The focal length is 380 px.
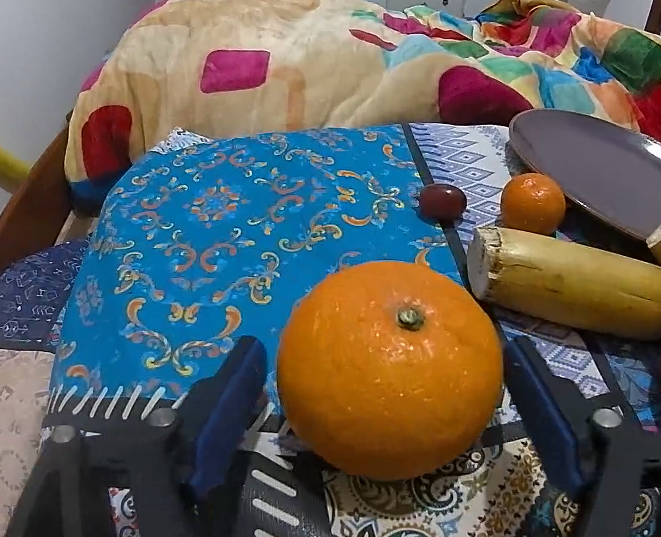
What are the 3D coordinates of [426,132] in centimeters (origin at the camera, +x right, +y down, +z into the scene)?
(7.2, -10.4, 26.8)

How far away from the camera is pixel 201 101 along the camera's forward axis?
0.433 meters

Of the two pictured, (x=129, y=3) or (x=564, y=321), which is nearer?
(x=564, y=321)

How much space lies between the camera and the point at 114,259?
175 millimetres

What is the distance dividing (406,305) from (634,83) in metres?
0.792

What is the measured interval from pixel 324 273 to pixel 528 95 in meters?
0.466

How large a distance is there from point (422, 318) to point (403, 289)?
1.1cm

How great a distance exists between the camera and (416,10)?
0.867 m

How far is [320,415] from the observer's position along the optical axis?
0.085 meters

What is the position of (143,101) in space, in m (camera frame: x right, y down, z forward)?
(-0.280, -0.232, 0.460)

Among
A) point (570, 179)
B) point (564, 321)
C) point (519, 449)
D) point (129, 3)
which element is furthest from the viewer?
point (129, 3)

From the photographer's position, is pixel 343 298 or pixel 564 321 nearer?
pixel 343 298

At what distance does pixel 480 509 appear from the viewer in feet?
0.315

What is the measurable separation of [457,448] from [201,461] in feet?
0.203

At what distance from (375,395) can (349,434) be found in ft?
0.039

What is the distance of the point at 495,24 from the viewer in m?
0.864

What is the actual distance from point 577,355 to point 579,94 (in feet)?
1.839

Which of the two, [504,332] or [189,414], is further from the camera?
[504,332]

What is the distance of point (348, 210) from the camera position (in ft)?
0.654

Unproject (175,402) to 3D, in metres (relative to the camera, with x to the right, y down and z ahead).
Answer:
(-0.057, 0.048, 0.122)

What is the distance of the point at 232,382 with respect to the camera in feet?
0.296

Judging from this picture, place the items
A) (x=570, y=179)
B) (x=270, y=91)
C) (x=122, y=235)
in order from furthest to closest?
(x=270, y=91) → (x=570, y=179) → (x=122, y=235)

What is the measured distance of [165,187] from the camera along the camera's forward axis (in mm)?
223
